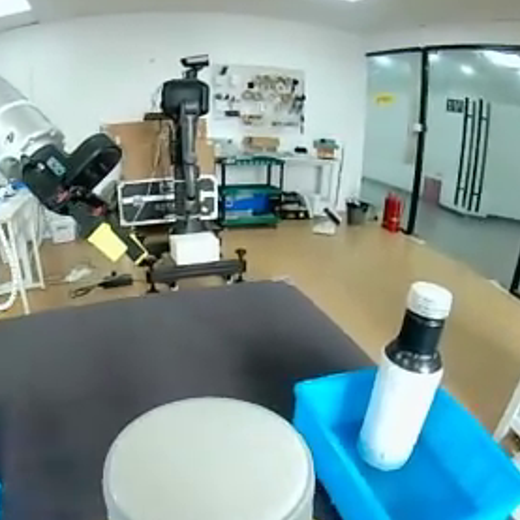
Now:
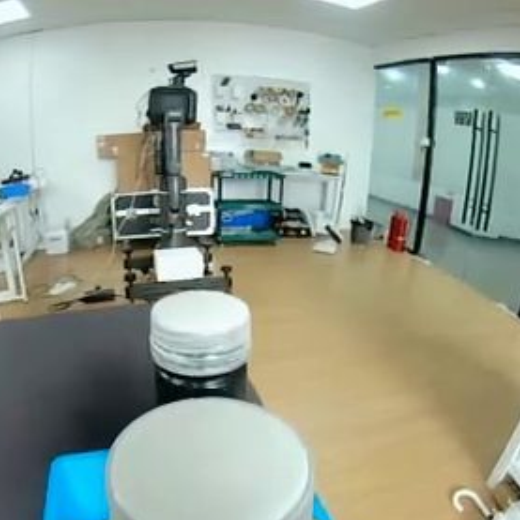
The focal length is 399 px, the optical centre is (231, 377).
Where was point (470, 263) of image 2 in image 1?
[462, 242]
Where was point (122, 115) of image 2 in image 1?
[123, 104]
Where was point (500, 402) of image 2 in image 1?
[498, 369]
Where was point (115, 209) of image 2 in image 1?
[121, 196]
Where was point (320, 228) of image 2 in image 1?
[317, 210]
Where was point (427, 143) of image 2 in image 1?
[419, 128]
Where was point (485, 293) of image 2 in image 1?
[477, 271]
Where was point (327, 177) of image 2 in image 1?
[323, 161]
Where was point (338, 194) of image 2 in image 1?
[335, 177]
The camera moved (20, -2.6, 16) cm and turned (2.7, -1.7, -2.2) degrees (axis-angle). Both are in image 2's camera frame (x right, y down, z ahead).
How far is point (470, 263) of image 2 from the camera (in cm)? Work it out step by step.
Match in image 1: (462, 242)
Lens distortion: too large to triangulate
Estimated depth ≈ 313.0 cm
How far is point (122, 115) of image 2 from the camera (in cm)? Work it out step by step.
Match in image 1: (123, 104)
Lens distortion: too large to triangulate
Estimated depth ≈ 323.3 cm
